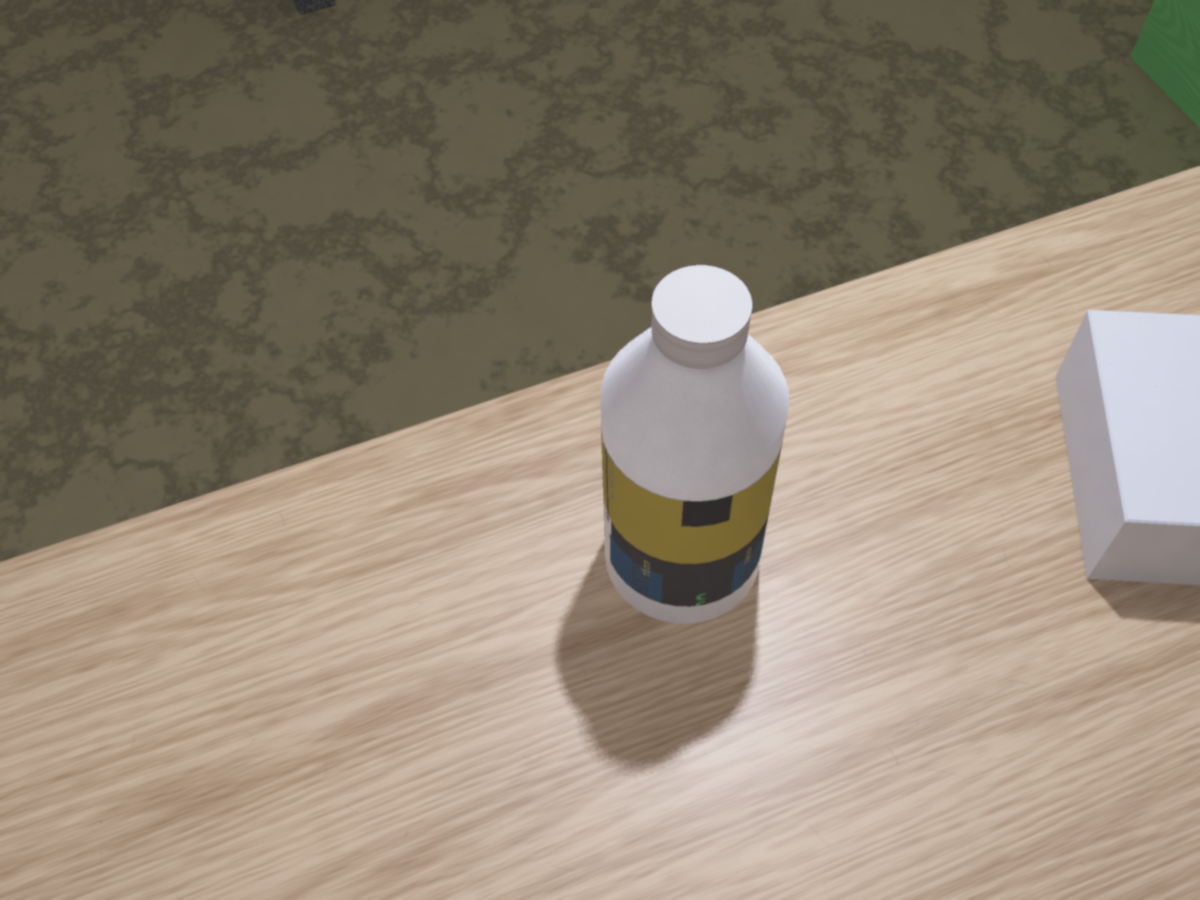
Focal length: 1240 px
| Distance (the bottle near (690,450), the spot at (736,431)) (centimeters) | 1.6 |
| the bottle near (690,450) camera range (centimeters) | 39.3 |
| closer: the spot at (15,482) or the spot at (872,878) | spot at (872,878) |
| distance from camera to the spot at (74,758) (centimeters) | 46.2 |
